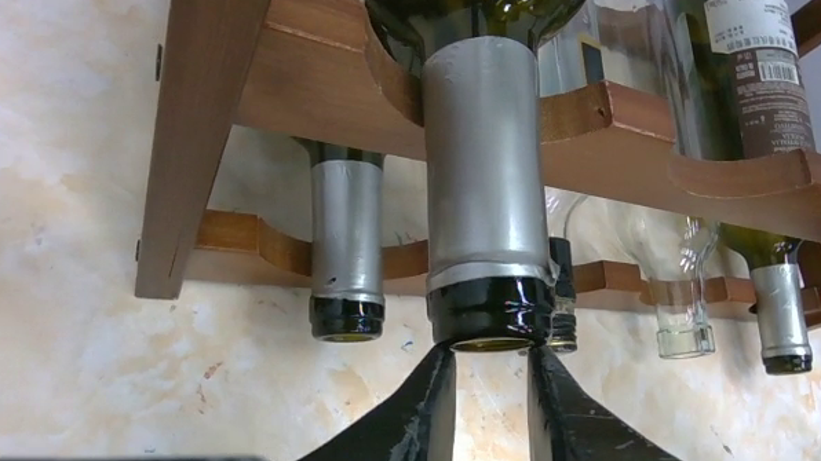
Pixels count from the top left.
Question: I need the wine rack seen at (280, 65) lined up with the gripper without moving the gripper. Should I move it left or right, as it appears in the image?
Answer: right

Question: If the green wine bottle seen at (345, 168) is the reference, is the wine rack seen at (280, 65) closer to the camera or farther away?
Answer: closer

Question: Which way — left or right — should the gripper slide to avoid the green wine bottle?
Answer: right

